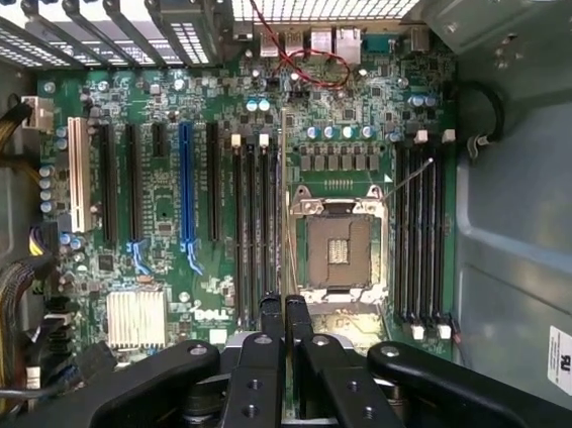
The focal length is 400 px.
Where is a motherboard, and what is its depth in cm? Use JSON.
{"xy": [204, 190], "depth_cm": 30.9}
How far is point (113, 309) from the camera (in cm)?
30.5
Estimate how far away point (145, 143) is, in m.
0.307
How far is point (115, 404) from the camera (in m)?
0.079
